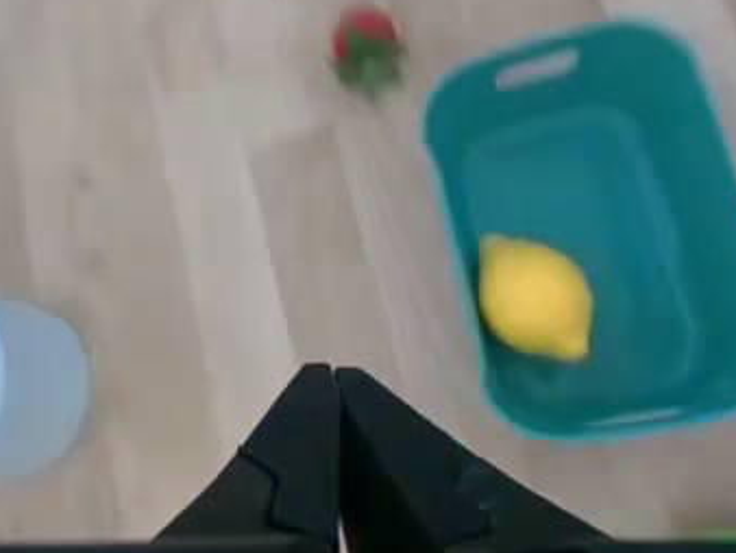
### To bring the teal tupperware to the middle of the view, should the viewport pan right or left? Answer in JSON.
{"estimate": "right"}

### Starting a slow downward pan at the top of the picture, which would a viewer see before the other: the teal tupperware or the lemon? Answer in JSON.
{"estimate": "the teal tupperware"}

